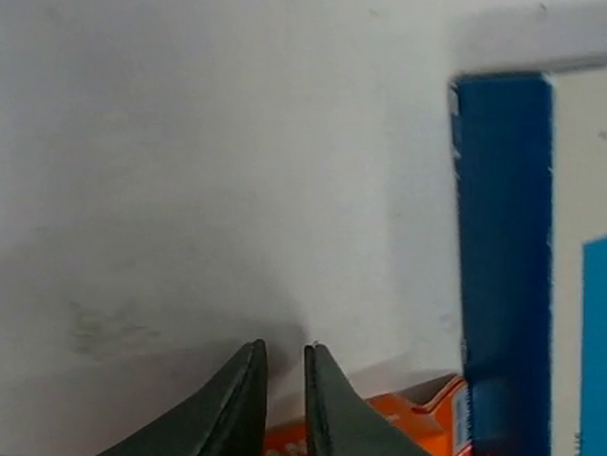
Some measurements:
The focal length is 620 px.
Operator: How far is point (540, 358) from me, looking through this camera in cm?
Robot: about 14.7 cm
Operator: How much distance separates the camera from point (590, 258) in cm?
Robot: about 14.4 cm
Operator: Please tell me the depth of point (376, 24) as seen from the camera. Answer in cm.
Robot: about 14.7 cm
